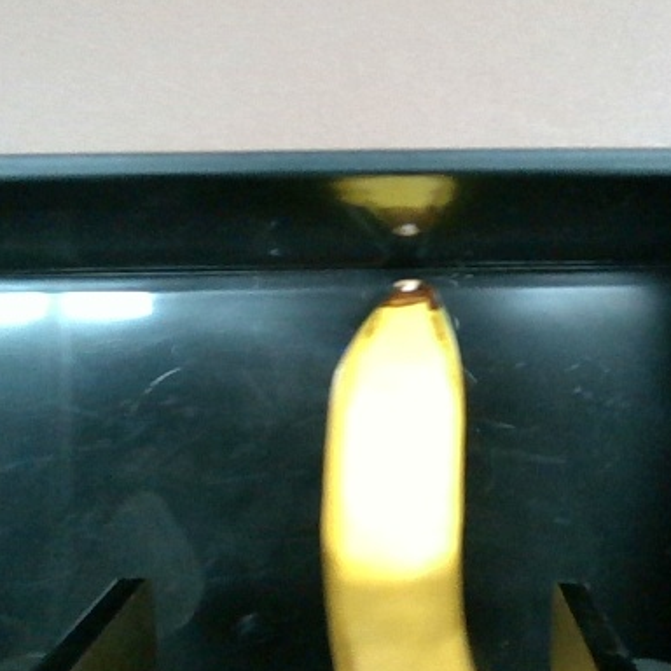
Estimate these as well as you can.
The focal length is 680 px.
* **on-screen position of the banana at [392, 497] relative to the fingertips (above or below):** above
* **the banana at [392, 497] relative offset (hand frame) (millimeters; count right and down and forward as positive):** [+10, -29, +7]
